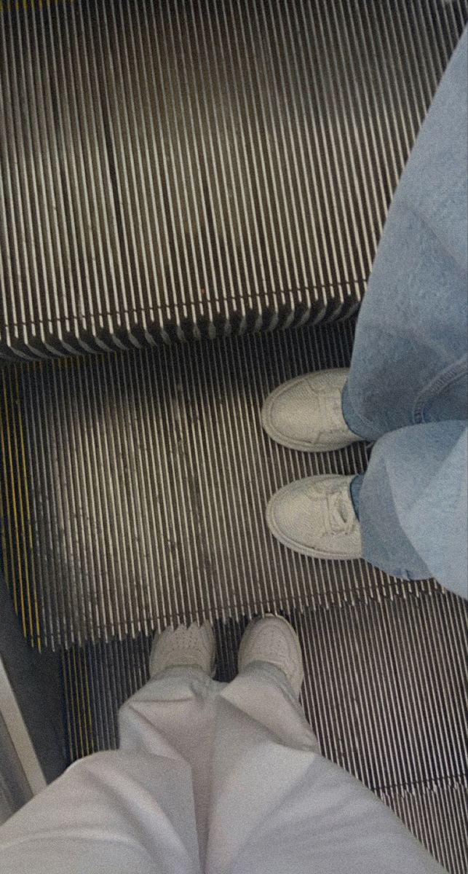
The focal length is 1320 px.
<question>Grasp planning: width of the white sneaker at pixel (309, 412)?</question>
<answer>0.10 metres</answer>
